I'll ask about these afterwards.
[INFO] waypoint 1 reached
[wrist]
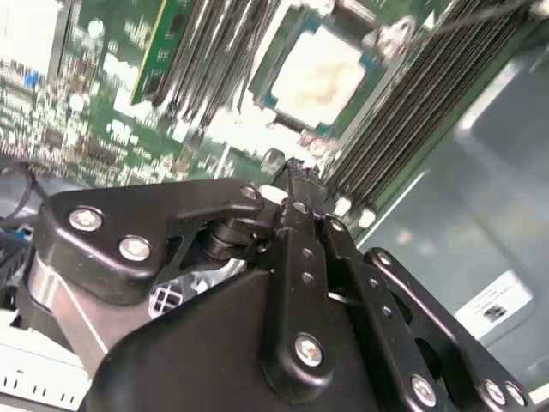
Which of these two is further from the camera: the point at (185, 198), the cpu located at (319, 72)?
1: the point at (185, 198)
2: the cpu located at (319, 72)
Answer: 2: the cpu located at (319, 72)
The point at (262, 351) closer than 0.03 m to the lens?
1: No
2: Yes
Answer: 1: No
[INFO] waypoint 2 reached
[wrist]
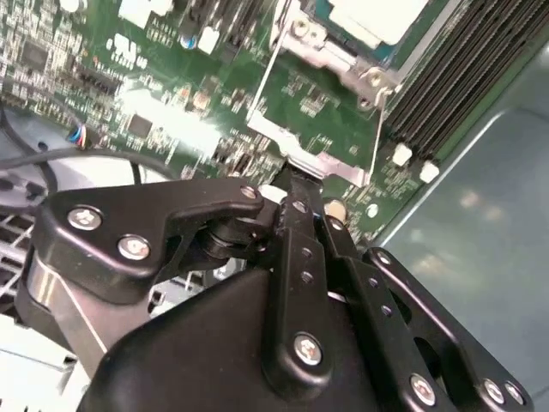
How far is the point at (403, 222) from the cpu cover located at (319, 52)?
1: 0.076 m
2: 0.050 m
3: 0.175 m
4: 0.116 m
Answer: 4: 0.116 m
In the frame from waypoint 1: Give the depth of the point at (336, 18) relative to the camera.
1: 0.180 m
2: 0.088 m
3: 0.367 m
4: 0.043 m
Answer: 1: 0.180 m
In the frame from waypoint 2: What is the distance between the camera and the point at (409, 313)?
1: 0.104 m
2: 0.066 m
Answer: 1: 0.104 m
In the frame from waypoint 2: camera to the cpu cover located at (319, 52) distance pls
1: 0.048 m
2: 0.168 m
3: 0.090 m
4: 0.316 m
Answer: 2: 0.168 m
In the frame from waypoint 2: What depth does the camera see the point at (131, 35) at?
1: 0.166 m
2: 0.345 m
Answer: 1: 0.166 m
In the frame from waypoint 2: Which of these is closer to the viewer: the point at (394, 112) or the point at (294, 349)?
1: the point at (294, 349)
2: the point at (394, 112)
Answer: 1: the point at (294, 349)
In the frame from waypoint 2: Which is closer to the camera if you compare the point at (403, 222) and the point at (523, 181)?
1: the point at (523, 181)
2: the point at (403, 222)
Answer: 1: the point at (523, 181)
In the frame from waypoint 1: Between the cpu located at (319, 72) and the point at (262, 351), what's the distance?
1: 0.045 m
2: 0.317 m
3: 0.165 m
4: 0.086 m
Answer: 3: 0.165 m
